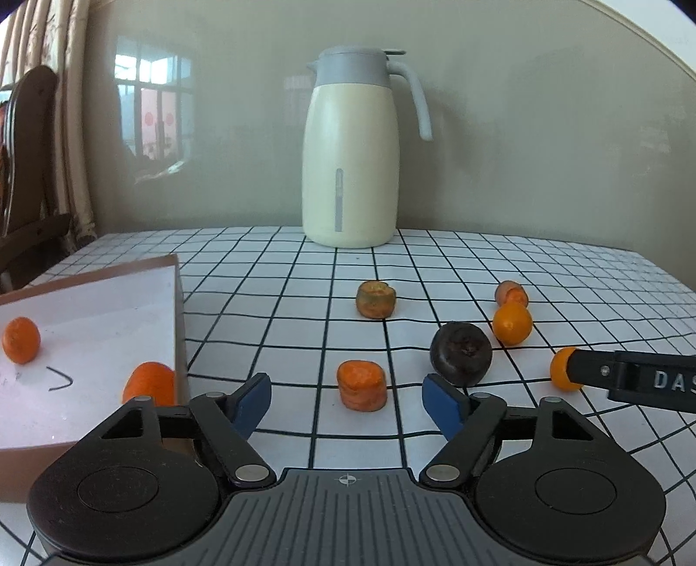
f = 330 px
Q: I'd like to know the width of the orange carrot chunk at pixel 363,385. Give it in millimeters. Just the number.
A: 26
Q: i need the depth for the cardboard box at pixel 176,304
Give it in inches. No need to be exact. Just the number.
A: 8
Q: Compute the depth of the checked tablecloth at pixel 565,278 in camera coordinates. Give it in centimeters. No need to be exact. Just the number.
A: 36
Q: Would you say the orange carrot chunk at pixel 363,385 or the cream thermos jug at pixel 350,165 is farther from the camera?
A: cream thermos jug
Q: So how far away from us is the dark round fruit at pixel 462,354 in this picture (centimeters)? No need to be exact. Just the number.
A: 19
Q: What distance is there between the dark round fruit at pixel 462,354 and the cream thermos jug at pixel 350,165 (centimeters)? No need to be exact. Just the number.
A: 27
